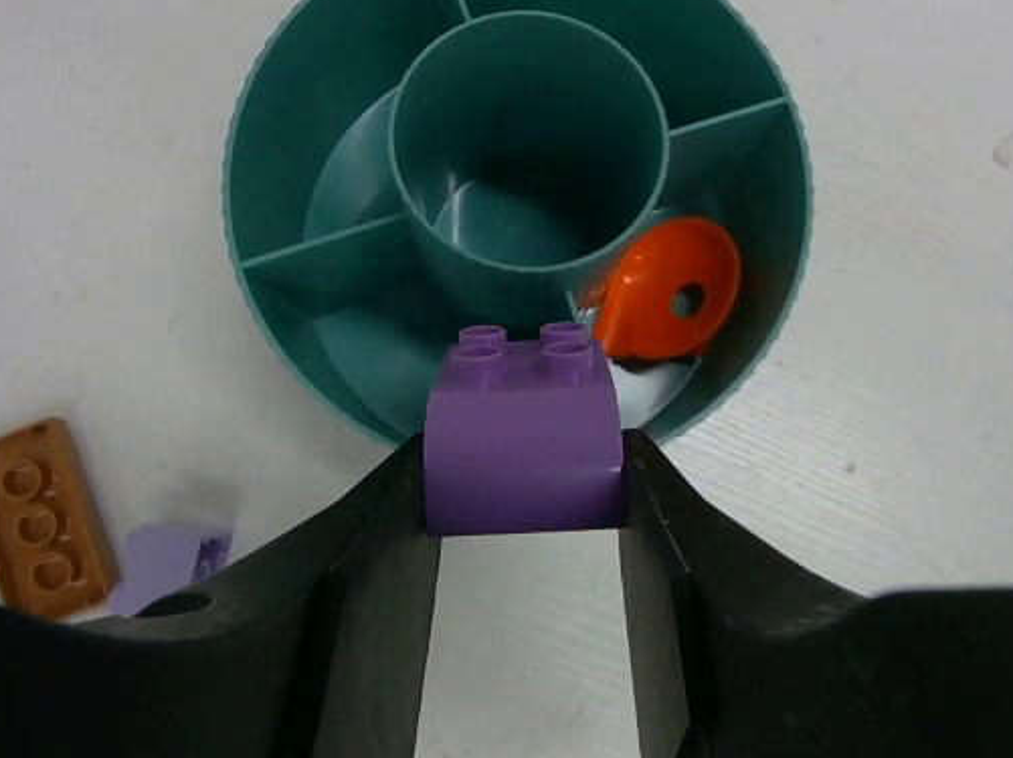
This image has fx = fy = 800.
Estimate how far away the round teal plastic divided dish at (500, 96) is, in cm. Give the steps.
True span ≈ 14.7 cm
Edge pixels: (225, 178), (809, 178)
Span in pixels = 809 - 225 = 584 px
Distance = focal length * true span / span in pixels = 800 * 14.7 / 584 = 20.1 cm
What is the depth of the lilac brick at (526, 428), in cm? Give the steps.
True span ≈ 3.1 cm
Edge pixels: (424, 432), (618, 425)
Span in pixels = sqrt((618 - 424)^2 + (432 - 425)^2) = 194 px
Distance = focal length * true span / span in pixels = 800 * 3.1 / 194 = 12.8 cm
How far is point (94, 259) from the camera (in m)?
0.282
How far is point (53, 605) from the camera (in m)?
0.255
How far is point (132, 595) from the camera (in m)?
0.236
